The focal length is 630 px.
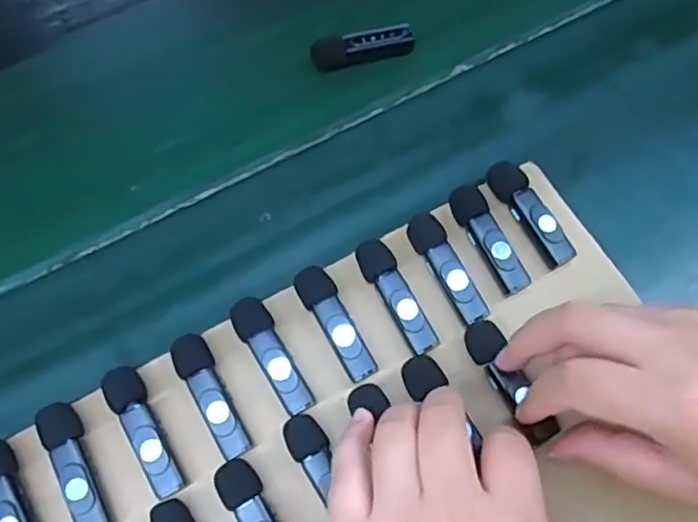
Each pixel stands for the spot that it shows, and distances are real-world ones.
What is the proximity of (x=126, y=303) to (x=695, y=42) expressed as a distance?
0.378 metres

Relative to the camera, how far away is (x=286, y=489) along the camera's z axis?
306mm

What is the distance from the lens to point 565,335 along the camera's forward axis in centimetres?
26.2

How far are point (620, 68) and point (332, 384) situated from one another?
263mm

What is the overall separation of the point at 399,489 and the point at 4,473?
0.195m

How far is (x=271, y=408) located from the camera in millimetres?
321

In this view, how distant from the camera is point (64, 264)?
0.364m

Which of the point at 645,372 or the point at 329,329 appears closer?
the point at 645,372

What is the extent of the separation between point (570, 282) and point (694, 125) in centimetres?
13.5

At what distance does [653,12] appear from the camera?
0.406 meters

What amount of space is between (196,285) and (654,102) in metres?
0.294

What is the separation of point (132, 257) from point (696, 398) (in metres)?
0.290

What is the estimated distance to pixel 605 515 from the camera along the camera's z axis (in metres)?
0.293

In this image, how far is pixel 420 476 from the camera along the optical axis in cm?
23.2

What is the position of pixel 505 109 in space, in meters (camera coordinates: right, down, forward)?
(0.095, -0.091, 0.378)

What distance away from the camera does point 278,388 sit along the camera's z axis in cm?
30.8

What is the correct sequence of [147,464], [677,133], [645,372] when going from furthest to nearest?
[677,133], [147,464], [645,372]

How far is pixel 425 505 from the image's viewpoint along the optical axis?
0.225m

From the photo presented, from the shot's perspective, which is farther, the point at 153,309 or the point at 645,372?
the point at 153,309

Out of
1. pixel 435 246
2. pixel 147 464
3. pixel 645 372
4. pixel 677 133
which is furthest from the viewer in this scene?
pixel 677 133

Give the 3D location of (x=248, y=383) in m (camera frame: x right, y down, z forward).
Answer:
(-0.052, 0.063, 0.325)

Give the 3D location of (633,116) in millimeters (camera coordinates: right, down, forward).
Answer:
(172, -88, 377)

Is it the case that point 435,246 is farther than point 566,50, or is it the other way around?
point 566,50
